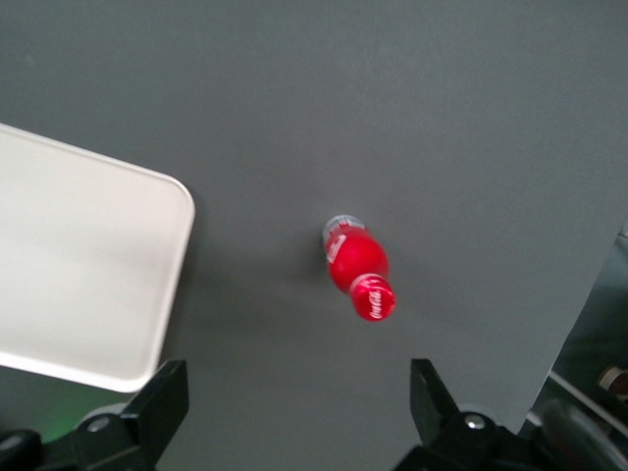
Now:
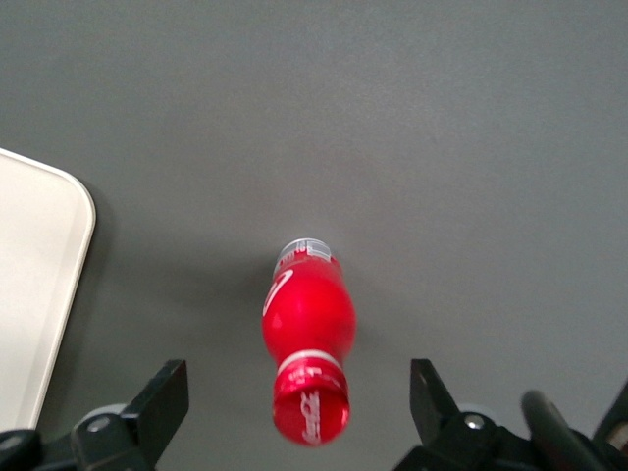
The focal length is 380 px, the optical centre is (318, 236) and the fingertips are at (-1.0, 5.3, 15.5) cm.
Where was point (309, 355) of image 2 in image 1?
[368, 276]
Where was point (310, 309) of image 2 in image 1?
[362, 255]
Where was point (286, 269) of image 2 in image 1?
[337, 235]
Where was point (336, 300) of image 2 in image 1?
[375, 250]
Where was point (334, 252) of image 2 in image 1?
[365, 224]
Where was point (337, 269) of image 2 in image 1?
[370, 234]
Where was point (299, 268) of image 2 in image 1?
[348, 234]
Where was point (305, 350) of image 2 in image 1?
[365, 274]
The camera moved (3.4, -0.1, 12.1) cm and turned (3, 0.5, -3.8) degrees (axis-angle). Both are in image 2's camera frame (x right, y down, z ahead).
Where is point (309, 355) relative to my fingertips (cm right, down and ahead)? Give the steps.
In image 1: (368, 276)
Lens distortion: small
Without the rotation = (368, 276) rotated by (-3, -0.5, 3.8) degrees = (362, 299)
Parallax in y = 299 - 355 = -56 px
Pixels from centre = 299 - 236 = 63 px
Depth = (focal length * move down - pixels from centre * move ahead) / parallax = (380 * (-0.1) - 63 * 12.1) / (-56) = (-38 - 762.3) / (-56) = -800.3 / (-56) = 14.3 cm
Right of the camera = (x - centre x) * depth / focal length = (309 - 318) * 14.3 / 380 = -0.3 cm
Down from the camera = (y - centre y) * depth / focal length = (355 - 236) * 14.3 / 380 = 4.5 cm
From the fingertips = (right, down, depth) - fingertips = (-0.3, 4.5, 14.3) - (-1.0, 5.3, 15.5) = (0.7, -0.8, -1.2) cm
Is that point where the fingertips would close? yes
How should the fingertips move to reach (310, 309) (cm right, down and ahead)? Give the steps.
In image 1: (362, 255)
Lens distortion: small
Without the rotation = (362, 255) rotated by (-3, -0.5, 3.8) degrees = (357, 278)
Parallax in x = 357 - 310 = 47 px
Pixels from centre = 357 - 318 = 39 px
Depth = (focal length * move right - pixels from centre * move ahead) / parallax = (380 * 3.4 - 39 * 12.1) / 47 = (1292 - 471.9) / 47 = 820.1 / 47 = 17.4 cm
Right of the camera = (x - centre x) * depth / focal length = (310 - 318) * 17.4 / 380 = -0.4 cm
Down from the camera = (y - centre y) * depth / focal length = (309 - 236) * 17.4 / 380 = 3.3 cm
From the fingertips = (right, down, depth) - fingertips = (-0.4, 3.3, 17.4) - (-1.0, 5.3, 15.5) = (0.6, -2.0, 1.9) cm
Is that point where the fingertips would close? no
